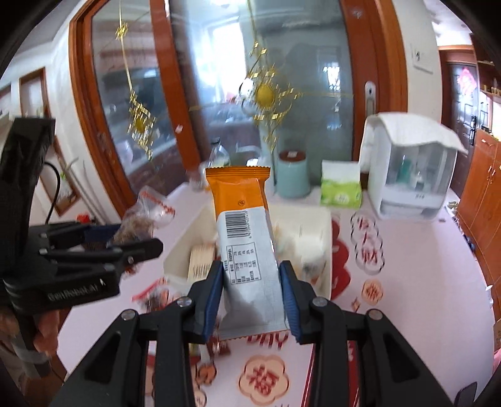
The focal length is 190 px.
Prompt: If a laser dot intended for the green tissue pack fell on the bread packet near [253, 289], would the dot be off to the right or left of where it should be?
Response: Left

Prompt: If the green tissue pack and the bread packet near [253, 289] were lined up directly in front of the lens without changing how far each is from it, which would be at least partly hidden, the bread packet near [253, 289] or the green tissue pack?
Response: The green tissue pack

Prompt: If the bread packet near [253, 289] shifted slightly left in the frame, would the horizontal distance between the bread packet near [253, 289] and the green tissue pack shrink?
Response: No

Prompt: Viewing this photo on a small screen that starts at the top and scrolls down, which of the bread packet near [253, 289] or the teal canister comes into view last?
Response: The bread packet

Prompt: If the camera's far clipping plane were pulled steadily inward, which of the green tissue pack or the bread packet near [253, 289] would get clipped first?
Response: The green tissue pack

